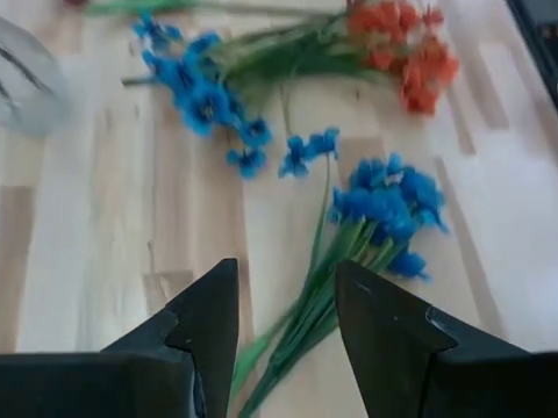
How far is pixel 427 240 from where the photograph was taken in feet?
1.076

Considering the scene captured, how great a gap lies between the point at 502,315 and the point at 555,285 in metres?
0.056

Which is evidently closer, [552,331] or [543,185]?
[552,331]

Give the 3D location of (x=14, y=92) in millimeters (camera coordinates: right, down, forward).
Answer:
(-213, -94, 286)

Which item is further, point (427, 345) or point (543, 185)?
point (543, 185)

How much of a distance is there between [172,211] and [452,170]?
0.841 feet

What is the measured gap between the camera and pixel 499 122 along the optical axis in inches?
15.17

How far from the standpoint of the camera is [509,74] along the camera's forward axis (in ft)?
1.351

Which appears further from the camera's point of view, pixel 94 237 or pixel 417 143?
pixel 417 143

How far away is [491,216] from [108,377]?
1.211ft

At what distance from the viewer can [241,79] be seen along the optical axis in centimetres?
33.8

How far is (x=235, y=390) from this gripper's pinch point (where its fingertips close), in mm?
192

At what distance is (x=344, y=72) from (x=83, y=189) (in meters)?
0.274

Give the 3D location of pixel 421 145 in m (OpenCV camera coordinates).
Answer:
(0.133, -0.060, 0.365)

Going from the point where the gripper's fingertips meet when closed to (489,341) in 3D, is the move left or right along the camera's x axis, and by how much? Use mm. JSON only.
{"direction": "right", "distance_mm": 32}

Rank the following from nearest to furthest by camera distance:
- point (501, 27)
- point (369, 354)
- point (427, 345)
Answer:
1. point (427, 345)
2. point (369, 354)
3. point (501, 27)

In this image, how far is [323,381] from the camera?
0.905 feet

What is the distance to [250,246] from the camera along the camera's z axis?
1.014 ft

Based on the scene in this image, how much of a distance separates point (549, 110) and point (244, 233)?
0.334 metres

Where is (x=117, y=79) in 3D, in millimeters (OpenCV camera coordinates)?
(-159, -128, 361)

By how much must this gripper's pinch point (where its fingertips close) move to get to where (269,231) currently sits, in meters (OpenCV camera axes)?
(-0.011, -0.001, 0.206)

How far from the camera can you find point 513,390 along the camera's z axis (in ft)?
0.145

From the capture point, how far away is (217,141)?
34.5 cm

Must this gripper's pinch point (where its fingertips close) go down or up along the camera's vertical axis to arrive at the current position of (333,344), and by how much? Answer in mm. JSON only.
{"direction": "down", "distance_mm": 82}

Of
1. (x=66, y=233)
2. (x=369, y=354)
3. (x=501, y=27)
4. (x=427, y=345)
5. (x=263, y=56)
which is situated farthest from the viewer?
(x=501, y=27)

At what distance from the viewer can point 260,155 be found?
33.0cm

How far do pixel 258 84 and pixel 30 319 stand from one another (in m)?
0.274
